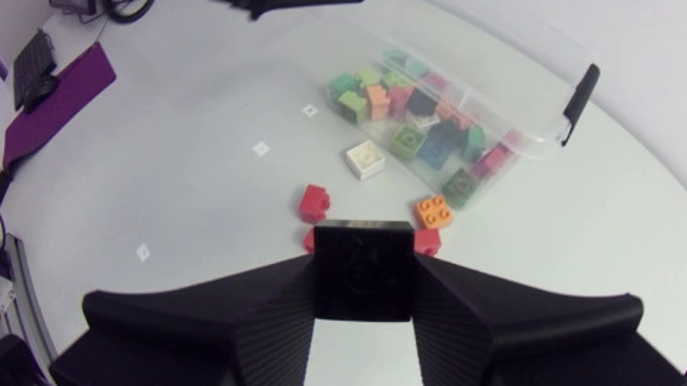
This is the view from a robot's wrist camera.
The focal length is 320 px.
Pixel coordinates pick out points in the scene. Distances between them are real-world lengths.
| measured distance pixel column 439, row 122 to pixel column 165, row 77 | 46.4 cm. |
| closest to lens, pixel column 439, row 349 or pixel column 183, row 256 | Pixel column 439, row 349. |
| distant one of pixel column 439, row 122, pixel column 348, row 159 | Pixel column 348, row 159. |
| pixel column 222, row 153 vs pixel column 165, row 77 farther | Pixel column 165, row 77. |
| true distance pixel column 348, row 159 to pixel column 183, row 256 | 21.9 cm. |
